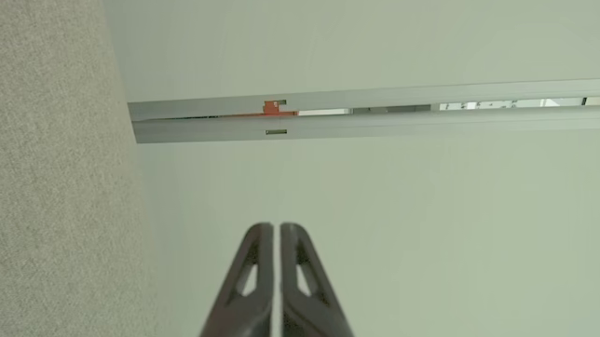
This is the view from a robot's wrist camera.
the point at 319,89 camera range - 28.8 in
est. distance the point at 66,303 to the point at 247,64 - 20.4 in
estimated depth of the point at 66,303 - 10.1 in
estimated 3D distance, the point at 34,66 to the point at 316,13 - 19.4 in
